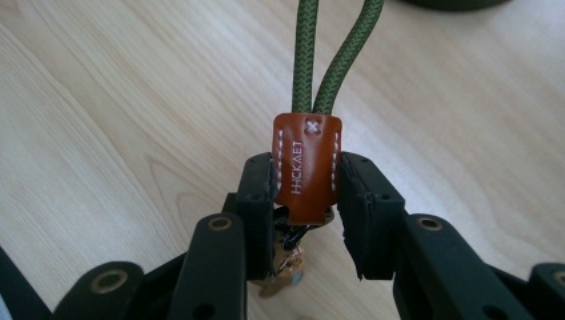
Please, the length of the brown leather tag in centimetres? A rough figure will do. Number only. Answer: 3
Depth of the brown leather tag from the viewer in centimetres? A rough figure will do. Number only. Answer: 8
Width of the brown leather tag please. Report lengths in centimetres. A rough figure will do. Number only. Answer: 2
